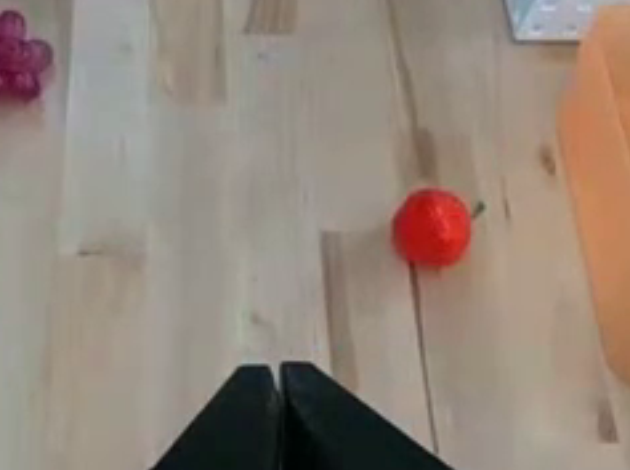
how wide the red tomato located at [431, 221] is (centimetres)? 3.6
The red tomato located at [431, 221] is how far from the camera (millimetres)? 407
